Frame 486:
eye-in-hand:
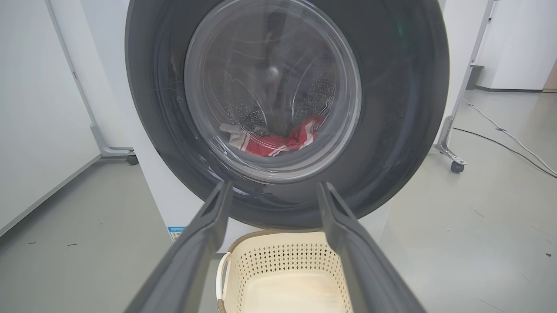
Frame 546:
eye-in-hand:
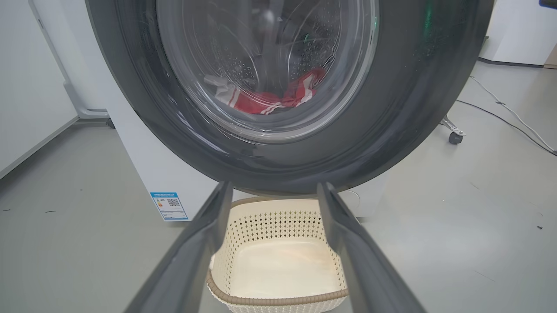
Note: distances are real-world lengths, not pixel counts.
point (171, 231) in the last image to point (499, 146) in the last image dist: 151.7 centimeters
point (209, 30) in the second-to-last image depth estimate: 32.6 centimeters
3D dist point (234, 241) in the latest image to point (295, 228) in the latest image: 14.3 centimeters
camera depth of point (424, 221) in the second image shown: 63.8 centimeters
